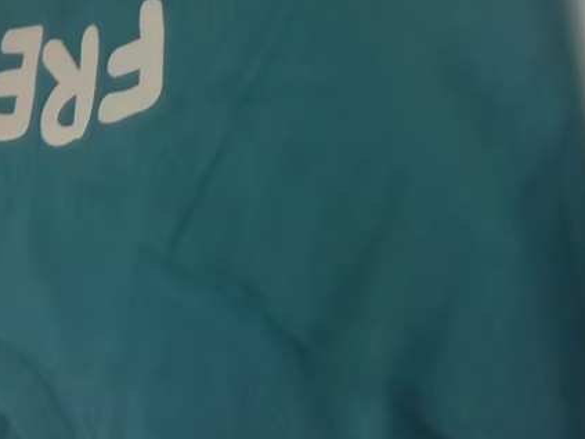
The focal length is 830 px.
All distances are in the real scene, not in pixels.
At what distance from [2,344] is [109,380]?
6.7 cm

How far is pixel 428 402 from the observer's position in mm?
226

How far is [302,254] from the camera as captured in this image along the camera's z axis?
26.0cm

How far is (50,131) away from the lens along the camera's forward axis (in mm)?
350

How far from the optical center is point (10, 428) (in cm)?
32.3

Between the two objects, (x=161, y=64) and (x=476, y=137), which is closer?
(x=476, y=137)

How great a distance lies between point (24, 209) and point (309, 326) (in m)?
0.157

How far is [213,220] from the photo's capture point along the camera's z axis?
28.5 centimetres

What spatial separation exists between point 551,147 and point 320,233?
72 millimetres

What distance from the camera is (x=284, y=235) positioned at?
26.6 centimetres

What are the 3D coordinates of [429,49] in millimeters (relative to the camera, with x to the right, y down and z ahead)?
(40, -50, 249)

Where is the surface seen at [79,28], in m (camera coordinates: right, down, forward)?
(-0.091, -0.082, 0.355)

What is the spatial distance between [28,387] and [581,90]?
0.225 metres

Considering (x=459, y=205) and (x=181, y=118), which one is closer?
(x=459, y=205)

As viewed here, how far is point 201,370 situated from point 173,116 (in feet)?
0.315

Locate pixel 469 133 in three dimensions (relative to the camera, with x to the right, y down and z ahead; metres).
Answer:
(0.049, -0.024, 0.235)

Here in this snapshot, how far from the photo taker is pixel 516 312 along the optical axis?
0.218 metres

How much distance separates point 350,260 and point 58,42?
0.187m

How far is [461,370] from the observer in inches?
8.76

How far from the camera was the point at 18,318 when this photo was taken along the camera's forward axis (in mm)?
334

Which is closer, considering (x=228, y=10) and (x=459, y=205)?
(x=459, y=205)
